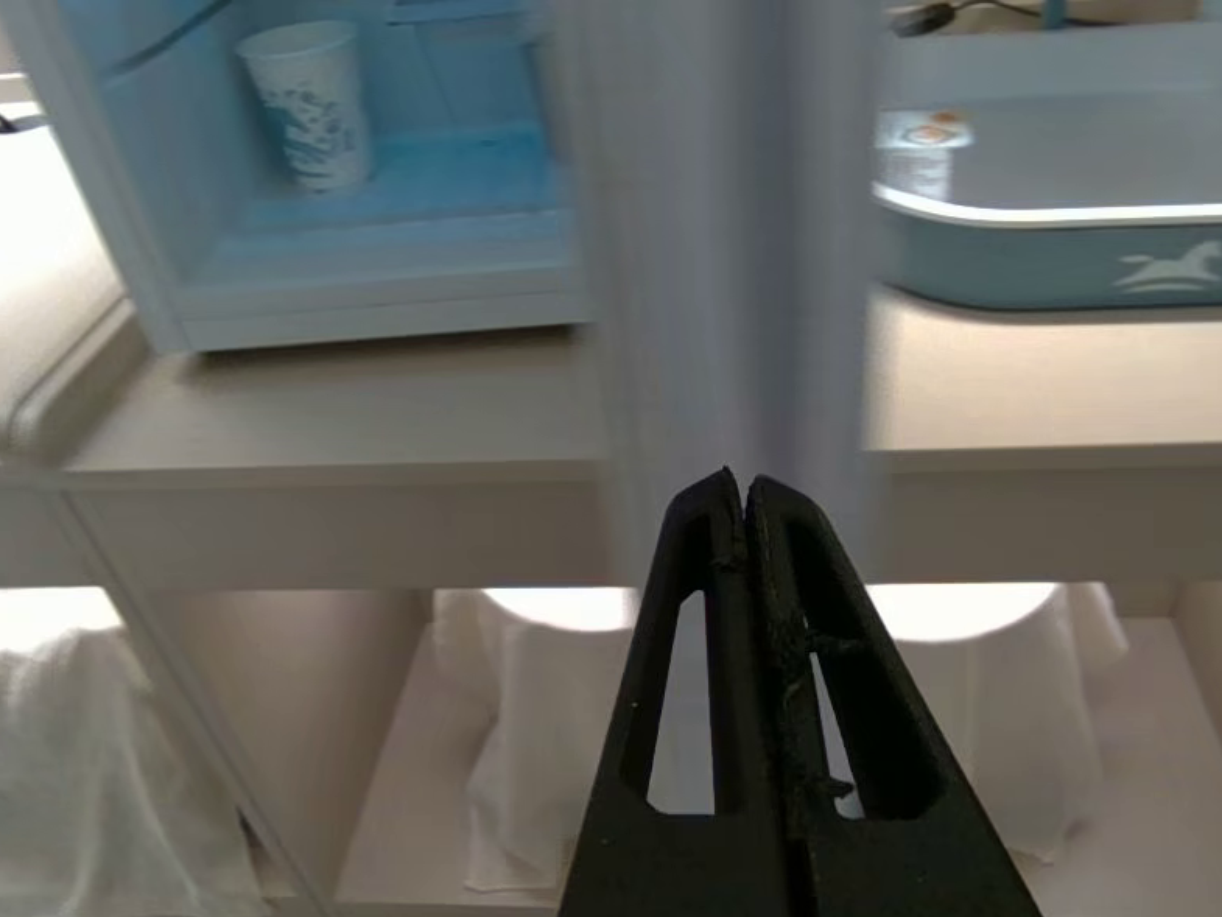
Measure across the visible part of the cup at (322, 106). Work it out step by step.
Physical size ≈ 6.1 cm
Edges: (265, 114), (362, 101)
Size in pixels = sqrt((362 - 265)^2 + (114 - 101)^2) = 98 px
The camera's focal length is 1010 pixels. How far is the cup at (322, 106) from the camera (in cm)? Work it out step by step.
Distance = focal length * physical size / size in pixels = 1010 * 6.1 / 98 = 62.9 cm
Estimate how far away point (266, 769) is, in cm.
80.4
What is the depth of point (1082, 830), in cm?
88.4
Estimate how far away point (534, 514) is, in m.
0.55
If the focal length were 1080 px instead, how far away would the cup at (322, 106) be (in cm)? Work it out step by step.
Distance = focal length * physical size / size in pixels = 1080 * 6.1 / 98 = 67.2 cm
